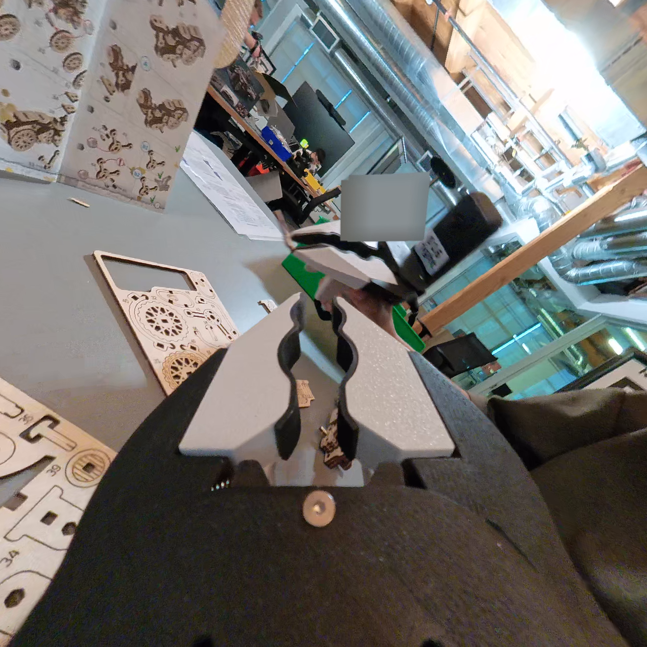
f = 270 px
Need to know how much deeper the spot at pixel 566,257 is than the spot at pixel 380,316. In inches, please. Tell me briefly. The spot at pixel 566,257 is 117.4 inches farther back.
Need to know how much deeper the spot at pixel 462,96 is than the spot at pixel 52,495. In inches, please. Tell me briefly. The spot at pixel 462,96 is 145.6 inches farther back.
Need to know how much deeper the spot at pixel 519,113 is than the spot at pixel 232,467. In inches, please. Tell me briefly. The spot at pixel 519,113 is 127.4 inches farther back.
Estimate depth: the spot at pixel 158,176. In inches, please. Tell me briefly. The camera is 9.6 inches from the spot at pixel 158,176.
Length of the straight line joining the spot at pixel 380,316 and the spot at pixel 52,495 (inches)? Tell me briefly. Best guess: 9.9 inches.
